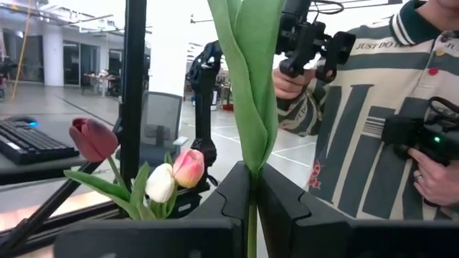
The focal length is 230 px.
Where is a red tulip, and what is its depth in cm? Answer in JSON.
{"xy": [95, 139], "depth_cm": 22.6}
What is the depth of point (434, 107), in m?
0.476
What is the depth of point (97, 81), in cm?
448.6
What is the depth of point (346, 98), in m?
0.595
